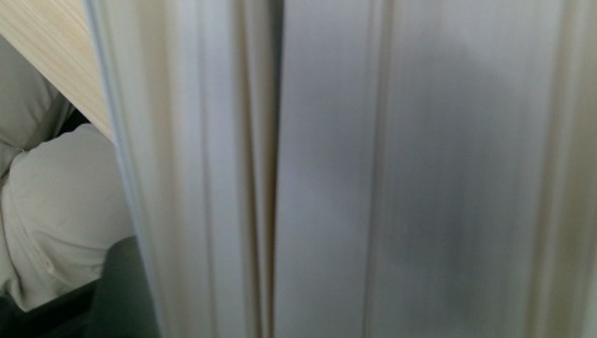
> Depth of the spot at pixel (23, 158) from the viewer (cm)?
About 37.9 centimeters from the camera.
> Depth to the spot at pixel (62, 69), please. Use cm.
It's about 27.9 centimeters away.
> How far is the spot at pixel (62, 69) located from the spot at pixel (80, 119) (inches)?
They're about 8.9 inches apart.
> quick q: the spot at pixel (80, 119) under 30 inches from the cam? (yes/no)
Yes
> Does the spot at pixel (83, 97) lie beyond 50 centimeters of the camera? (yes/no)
No
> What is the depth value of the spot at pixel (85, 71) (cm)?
The camera is 27.8 centimeters from the spot at pixel (85, 71).
